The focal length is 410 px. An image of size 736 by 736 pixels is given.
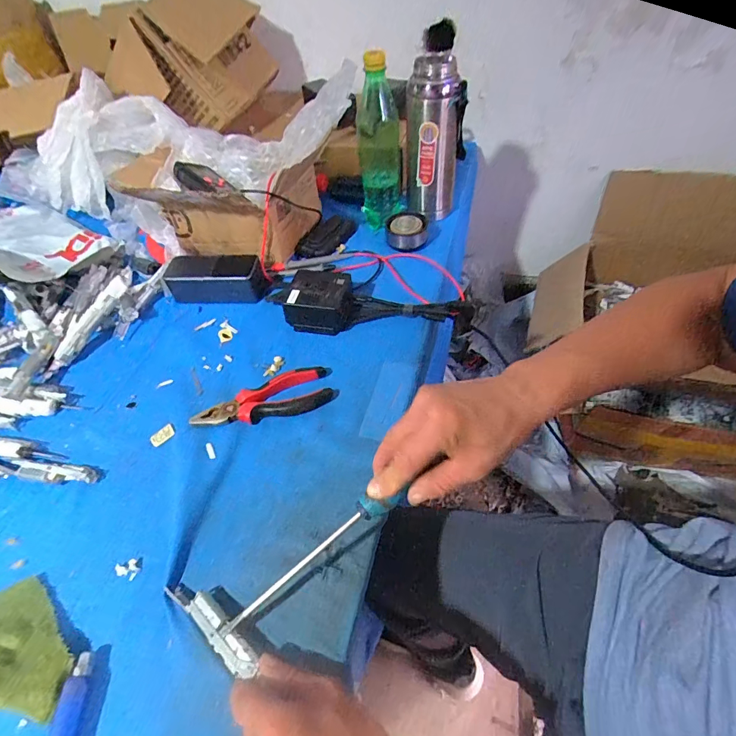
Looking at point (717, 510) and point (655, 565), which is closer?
point (655, 565)

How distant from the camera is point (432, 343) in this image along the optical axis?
1.738 ft

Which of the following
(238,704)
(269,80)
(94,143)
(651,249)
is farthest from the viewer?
(651,249)

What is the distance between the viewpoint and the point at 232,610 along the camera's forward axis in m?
0.35

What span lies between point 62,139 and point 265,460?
64.0cm

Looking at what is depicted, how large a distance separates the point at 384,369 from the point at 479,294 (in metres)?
0.65

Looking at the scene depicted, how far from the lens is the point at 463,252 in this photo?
1.02 metres

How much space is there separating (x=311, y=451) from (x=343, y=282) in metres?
0.23

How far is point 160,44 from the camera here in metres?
0.67

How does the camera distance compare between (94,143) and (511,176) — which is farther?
(511,176)

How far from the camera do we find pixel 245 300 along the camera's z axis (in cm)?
59.6

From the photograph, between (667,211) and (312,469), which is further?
(667,211)

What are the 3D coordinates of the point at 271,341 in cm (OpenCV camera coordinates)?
(-12.7, -3.4, 54.7)

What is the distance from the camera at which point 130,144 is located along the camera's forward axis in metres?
0.66

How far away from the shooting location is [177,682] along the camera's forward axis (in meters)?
0.32

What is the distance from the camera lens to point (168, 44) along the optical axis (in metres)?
0.67

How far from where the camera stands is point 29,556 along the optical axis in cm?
39.3

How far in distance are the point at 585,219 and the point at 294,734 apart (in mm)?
1209

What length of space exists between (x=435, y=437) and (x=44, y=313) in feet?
2.02

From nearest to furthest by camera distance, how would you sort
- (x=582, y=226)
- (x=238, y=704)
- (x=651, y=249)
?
(x=238, y=704)
(x=651, y=249)
(x=582, y=226)

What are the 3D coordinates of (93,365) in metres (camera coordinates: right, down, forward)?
(-0.355, -0.003, 0.542)

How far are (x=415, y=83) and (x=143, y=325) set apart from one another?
50.9 cm

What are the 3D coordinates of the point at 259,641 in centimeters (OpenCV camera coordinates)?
(-8.7, 21.8, 33.0)
